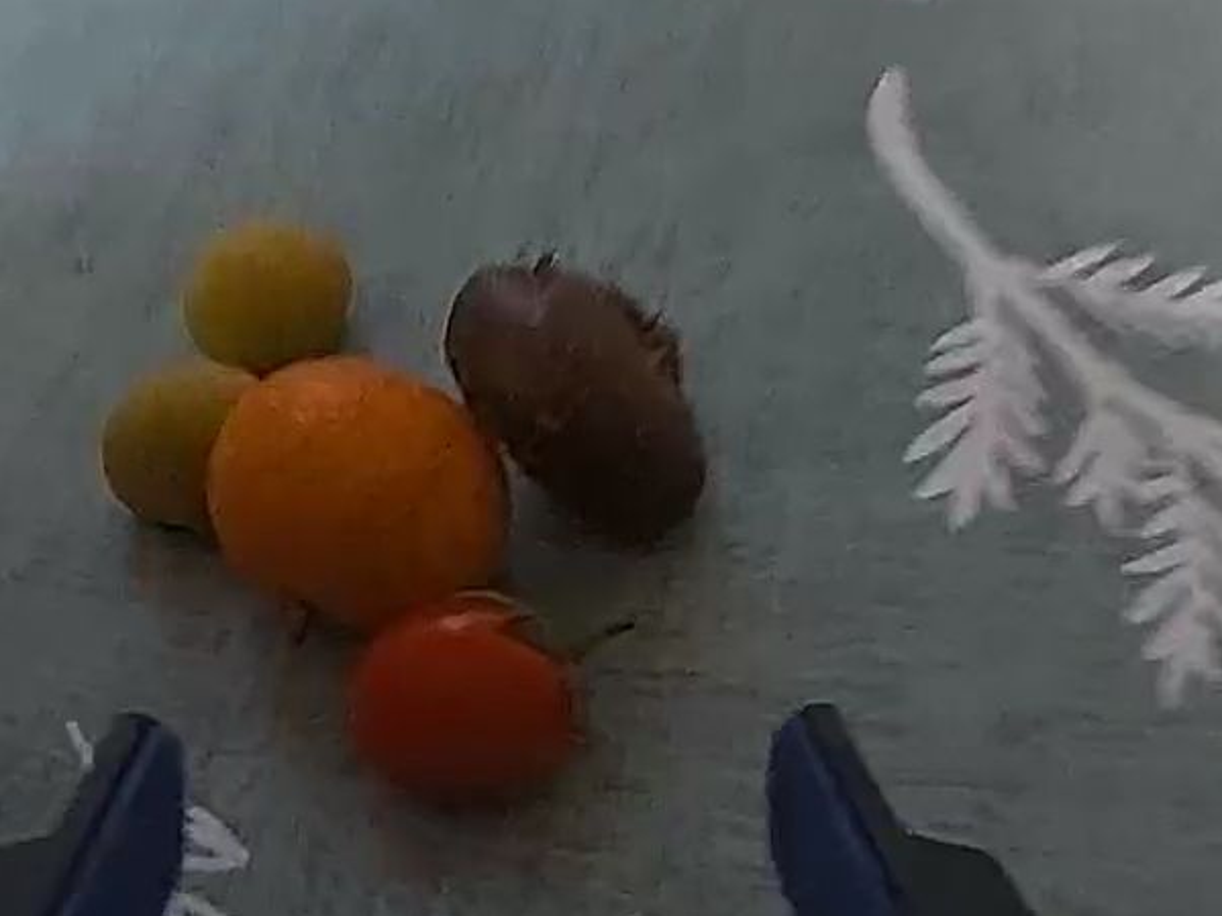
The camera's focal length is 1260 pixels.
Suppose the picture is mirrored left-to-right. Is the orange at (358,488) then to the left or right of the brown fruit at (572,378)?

Right.

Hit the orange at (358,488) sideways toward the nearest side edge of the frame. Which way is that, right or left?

Left.

